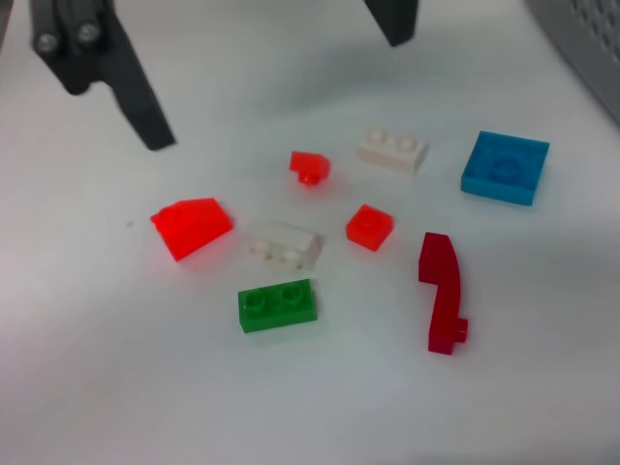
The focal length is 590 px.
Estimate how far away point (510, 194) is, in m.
0.260
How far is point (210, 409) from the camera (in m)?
0.229
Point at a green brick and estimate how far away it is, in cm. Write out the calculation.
Location: (278, 305)
Edges: (238, 313), (315, 299)
Span in pixels = √((315 − 238)² + (313 − 299)²) = 78 px
Physical span ≈ 3.2 cm
Distance from the camera = focal length × physical span / span in pixels = 590 × 3.2 / 78 = 24.2 cm
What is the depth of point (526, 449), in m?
0.203
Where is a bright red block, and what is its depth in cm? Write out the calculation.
Location: (192, 228)
Edges: (163, 239), (219, 205)
Span in pixels = √((219 − 163)² + (239 − 205)²) = 66 px
Physical span ≈ 3.1 cm
Distance from the camera = focal length × physical span / span in pixels = 590 × 3.1 / 66 = 27.7 cm
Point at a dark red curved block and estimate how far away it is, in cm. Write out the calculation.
Location: (441, 289)
Edges: (433, 233), (450, 353)
Span in pixels = √((450 − 433)² + (353 − 233)²) = 121 px
Physical span ≈ 5.1 cm
Distance from the camera = focal length × physical span / span in pixels = 590 × 5.1 / 121 = 24.9 cm
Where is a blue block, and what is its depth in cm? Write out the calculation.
Location: (504, 168)
Edges: (469, 159), (540, 175)
Span in pixels = √((540 − 469)² + (175 − 159)²) = 73 px
Physical span ≈ 3.1 cm
Distance from the camera = focal length × physical span / span in pixels = 590 × 3.1 / 73 = 25.1 cm
